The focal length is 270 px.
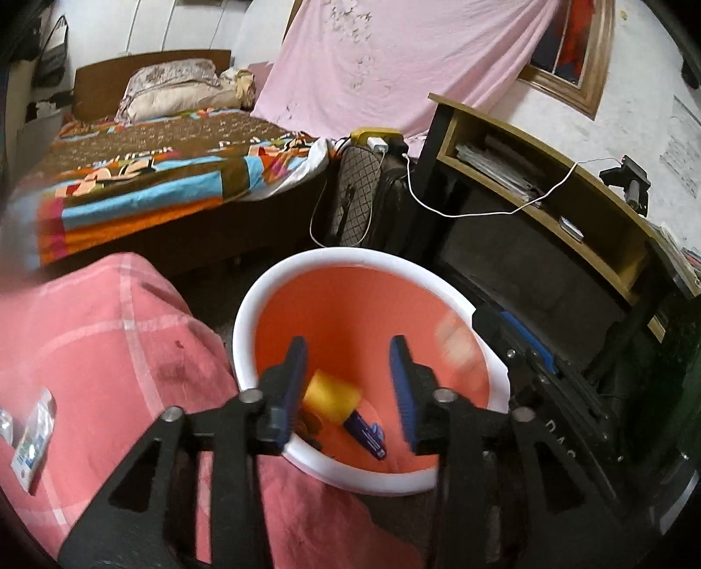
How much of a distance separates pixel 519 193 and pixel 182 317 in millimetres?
583

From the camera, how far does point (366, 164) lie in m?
0.694

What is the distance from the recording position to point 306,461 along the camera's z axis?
5.38 inches

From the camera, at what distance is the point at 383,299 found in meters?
0.351

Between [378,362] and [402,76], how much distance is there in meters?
1.047

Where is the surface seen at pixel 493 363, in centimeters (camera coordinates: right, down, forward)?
(15.9, 9.1, 24.9)

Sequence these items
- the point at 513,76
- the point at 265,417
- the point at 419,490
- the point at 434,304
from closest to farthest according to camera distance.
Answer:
the point at 265,417 → the point at 419,490 → the point at 434,304 → the point at 513,76

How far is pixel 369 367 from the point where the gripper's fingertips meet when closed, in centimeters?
30.2

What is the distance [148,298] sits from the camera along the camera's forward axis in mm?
154

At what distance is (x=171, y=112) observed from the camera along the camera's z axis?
119.4 cm

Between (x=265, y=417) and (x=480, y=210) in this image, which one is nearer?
(x=265, y=417)

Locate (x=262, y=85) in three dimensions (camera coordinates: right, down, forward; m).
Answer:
(-0.595, -1.376, 1.486)

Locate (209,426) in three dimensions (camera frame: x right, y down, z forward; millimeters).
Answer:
(-41, 44, 64)

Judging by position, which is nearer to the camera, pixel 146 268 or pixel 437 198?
pixel 146 268

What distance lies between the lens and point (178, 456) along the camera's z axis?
4.8 centimetres

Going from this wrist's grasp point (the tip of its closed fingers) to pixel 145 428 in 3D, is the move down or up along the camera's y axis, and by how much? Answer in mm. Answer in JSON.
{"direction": "down", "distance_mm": 41}

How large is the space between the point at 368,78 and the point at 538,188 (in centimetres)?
89.7

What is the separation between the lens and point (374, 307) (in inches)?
14.03

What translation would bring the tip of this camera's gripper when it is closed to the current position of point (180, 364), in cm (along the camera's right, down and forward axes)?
(-10.1, 1.8, 0.6)

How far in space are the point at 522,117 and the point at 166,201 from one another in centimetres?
101.4

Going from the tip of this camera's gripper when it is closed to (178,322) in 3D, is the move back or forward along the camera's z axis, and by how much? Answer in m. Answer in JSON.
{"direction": "forward", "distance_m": 0.027}

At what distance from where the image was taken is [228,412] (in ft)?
0.217

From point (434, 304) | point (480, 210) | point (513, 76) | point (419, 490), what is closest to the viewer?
point (419, 490)

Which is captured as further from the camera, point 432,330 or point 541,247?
point 541,247

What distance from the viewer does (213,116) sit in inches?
48.71

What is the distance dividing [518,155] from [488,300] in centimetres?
52.9

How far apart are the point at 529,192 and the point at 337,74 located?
1084 millimetres
